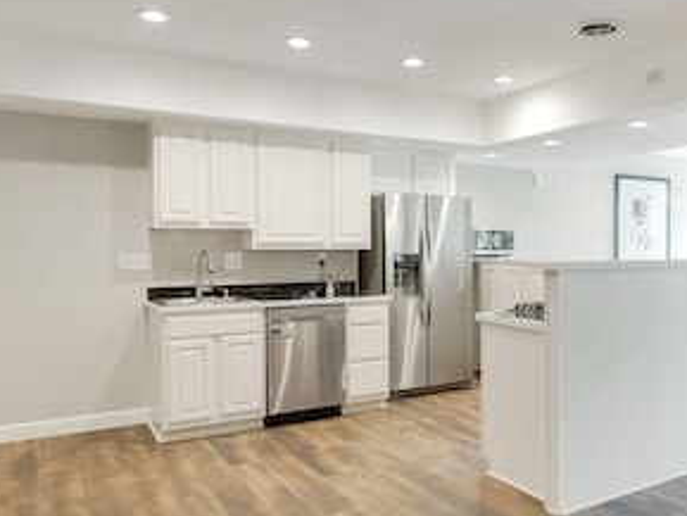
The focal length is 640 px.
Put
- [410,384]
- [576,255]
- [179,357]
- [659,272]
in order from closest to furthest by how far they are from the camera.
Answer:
[659,272]
[179,357]
[410,384]
[576,255]

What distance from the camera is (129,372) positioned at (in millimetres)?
4954

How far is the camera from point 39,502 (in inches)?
139

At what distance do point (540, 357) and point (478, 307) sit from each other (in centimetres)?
316

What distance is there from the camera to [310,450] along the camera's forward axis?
420cm

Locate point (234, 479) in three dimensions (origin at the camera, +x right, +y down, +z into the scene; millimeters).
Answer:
(-578, 1239, 3740)

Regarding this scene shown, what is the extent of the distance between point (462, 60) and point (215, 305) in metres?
2.42

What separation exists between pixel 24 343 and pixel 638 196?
23.1ft

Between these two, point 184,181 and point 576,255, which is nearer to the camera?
point 184,181

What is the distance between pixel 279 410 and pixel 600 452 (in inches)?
95.1

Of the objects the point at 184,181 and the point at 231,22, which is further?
the point at 184,181

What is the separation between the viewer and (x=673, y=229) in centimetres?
837

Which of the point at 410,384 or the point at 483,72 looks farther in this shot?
the point at 410,384

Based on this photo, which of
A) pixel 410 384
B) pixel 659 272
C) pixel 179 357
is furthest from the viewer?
pixel 410 384

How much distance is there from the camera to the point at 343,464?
12.7 feet

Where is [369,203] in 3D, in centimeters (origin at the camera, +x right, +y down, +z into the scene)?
(26, -47, 543)

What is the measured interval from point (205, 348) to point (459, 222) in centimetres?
247

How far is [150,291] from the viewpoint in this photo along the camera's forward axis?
197 inches

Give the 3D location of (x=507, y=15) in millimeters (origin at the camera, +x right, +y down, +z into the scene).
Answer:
(936, -1364, 3445)

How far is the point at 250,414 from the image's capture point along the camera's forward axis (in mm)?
4708

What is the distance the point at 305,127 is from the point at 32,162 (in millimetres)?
1860

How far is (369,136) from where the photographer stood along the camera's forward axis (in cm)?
519

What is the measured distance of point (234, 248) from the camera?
522cm
